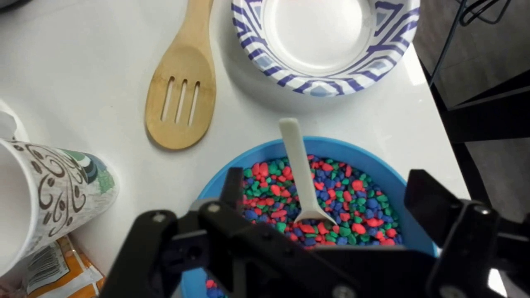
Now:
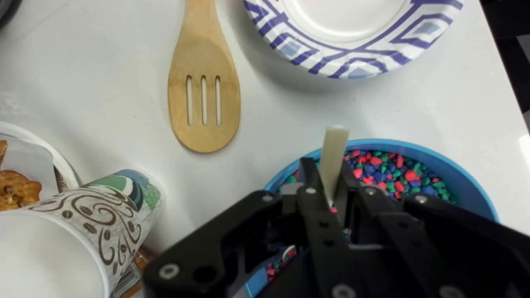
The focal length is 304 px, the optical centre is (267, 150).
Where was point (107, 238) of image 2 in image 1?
[49, 184]
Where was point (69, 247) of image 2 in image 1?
[7, 183]
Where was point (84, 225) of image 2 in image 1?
[32, 162]
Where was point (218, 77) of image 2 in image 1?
[198, 82]
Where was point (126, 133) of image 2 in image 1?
[97, 120]
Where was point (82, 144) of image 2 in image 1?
[50, 124]
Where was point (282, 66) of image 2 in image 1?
[256, 84]
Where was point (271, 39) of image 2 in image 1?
[249, 51]
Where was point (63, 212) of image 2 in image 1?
[15, 145]
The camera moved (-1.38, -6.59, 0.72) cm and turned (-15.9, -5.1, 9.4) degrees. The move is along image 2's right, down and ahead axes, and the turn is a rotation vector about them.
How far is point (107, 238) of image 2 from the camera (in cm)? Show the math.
In image 1: (49, 184)
Lens distortion: small
Without the rotation = (49, 184) rotated by (15.9, 5.1, -9.4) degrees = (90, 131)
Disparity in y = 131 - 238 = -107 px
Pixels from centre = 131 - 150 = -19 px
Depth = (focal length · move down - pixels from centre · move ahead) / disparity = (304 · (-6.59) - (-19) · 0.72) / (-107) = (-2003.36 - (-13.68)) / (-107) = -1989.68 / (-107) = 18.6 cm
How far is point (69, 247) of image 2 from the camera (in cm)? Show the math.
In image 1: (7, 183)
Lens distortion: small
Without the rotation = (7, 183) rotated by (15.9, 5.1, -9.4) degrees = (54, 136)
Disparity in y = 136 - 247 = -111 px
Pixels from centre = 136 - 150 = -14 px
Depth = (focal length · move down - pixels from centre · move ahead) / disparity = (304 · (-6.59) - (-14) · 0.72) / (-111) = (-2003.36 - (-10.08)) / (-111) = -1993.28 / (-111) = 18.0 cm
